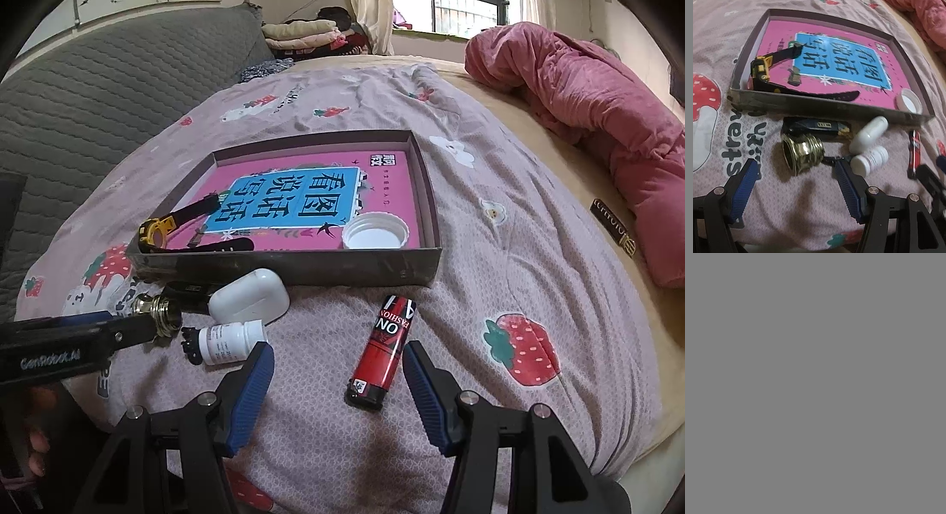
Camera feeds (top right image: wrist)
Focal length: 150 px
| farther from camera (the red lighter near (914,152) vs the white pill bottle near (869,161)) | The red lighter |
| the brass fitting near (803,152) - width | 42 millimeters |
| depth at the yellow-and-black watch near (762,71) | 139 millimeters |
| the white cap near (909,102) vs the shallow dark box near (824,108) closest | The shallow dark box |
